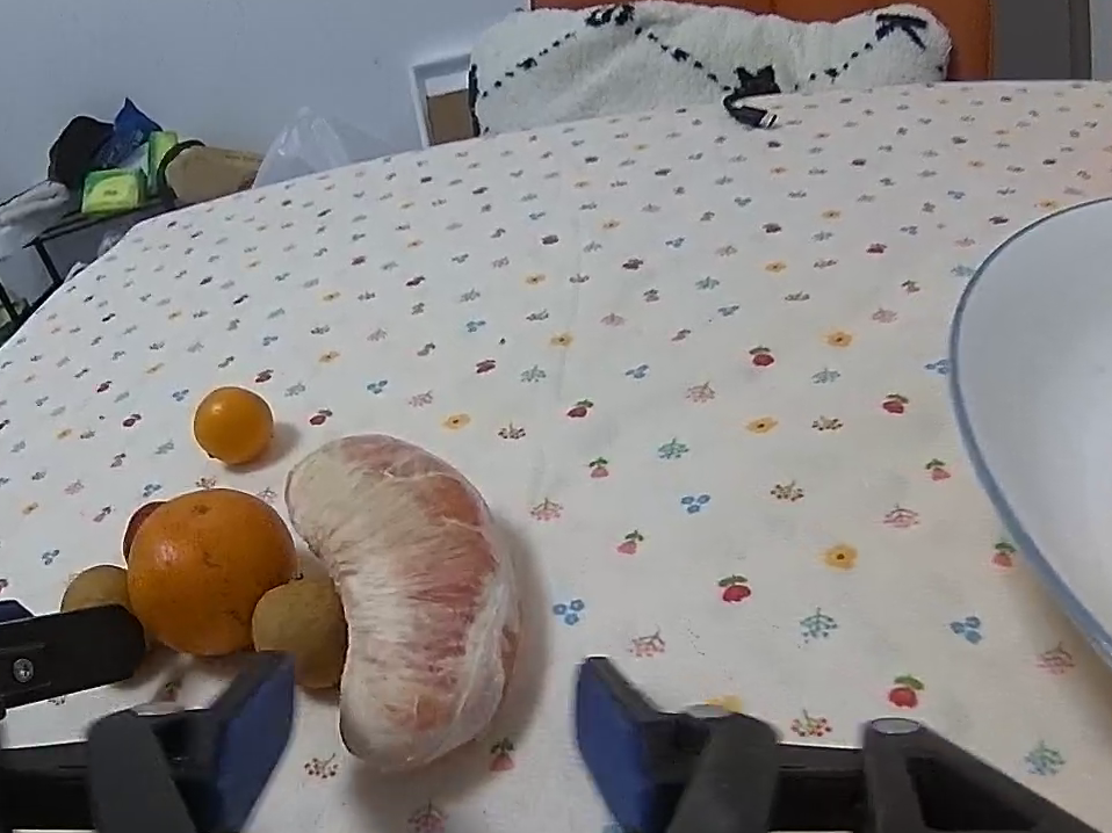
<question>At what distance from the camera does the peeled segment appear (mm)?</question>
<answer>approximately 186 mm</answer>
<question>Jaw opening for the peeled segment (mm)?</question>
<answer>approximately 38 mm</answer>
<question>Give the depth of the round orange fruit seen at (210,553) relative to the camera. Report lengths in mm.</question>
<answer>approximately 197 mm</answer>
